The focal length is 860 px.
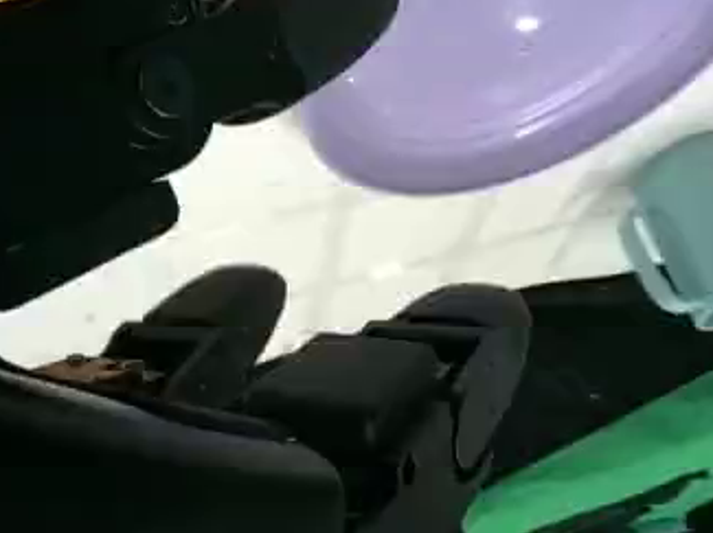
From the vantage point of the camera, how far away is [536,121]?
39.1 centimetres

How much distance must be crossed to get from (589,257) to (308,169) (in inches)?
11.54

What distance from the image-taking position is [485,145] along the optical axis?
38.9 cm

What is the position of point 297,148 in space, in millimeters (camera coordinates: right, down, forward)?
(-24, -48, 351)

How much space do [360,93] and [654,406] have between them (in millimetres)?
747

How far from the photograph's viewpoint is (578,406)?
92.8 centimetres

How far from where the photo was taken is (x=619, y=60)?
372mm

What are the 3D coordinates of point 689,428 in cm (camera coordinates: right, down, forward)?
(37.5, 18.3, 96.3)

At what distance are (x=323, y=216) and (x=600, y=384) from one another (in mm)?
629

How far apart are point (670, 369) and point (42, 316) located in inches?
30.76

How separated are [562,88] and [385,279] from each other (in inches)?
6.44

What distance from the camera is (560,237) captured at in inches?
21.43

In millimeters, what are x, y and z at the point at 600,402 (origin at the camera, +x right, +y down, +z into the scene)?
(266, 149, 938)

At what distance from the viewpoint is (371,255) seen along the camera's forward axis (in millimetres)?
464

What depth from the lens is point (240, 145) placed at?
33.5 cm

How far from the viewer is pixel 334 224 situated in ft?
1.38

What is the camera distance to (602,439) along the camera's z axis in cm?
92.5

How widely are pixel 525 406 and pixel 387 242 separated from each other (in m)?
0.50
